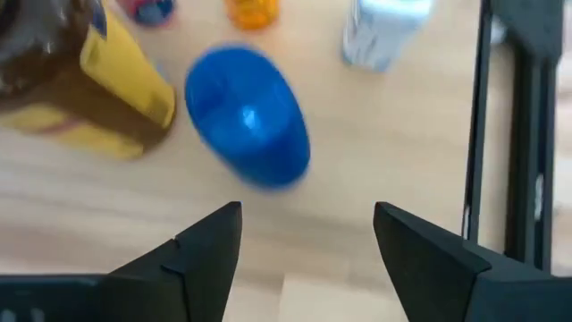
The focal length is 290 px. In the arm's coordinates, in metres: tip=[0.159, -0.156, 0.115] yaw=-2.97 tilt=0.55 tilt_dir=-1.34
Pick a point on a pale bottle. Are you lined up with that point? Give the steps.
Pale bottle: pixel (381, 28)
Going straight down, the gripper lands at: (304, 214)
Gap right in the image ~ 0.043 m
Gap up in the image ~ 0.102 m
Image right, in the arm's axes = (cos(yaw), sin(yaw)) = (cos(-2.97), sin(-2.97)) = (-0.985, -0.171)
Image up, in the arm's axes = (-sin(yaw), cos(yaw)) = (0.171, -0.985)
Move = gap right * image right + gap up * image up = 0.043 * (-0.985, -0.171) + 0.102 * (0.171, -0.985) = (-0.025, -0.108) m
Goal = tip + move = (0.159, -0.156) + (-0.025, -0.108) = (0.134, -0.264) m
Distance to move = sqrt((-0.025)**2 + (-0.108)**2) = 0.111 m
Lined up (within 0.02 m)? 0.111 >= 0.02, so no
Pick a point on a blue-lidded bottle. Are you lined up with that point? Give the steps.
Blue-lidded bottle: pixel (248, 117)
Going straight down, the gripper lands at: (304, 214)
Gap right in the image ~ -0.024 m
Gap up in the image ~ 0.034 m
Image right, in the arm's axes = (cos(yaw), sin(yaw)) = (cos(-2.97), sin(-2.97)) = (-0.985, -0.171)
Image up, in the arm's axes = (-sin(yaw), cos(yaw)) = (0.171, -0.985)
Move = gap right * image right + gap up * image up = -0.024 * (-0.985, -0.171) + 0.034 * (0.171, -0.985) = (0.029, -0.029) m
Goal = tip + move = (0.159, -0.156) + (0.029, -0.029) = (0.188, -0.185) m
Distance to move = sqrt(0.029**2 + (-0.029)**2) = 0.041 m
Lined up (within 0.02 m)? 0.041 >= 0.02, so no
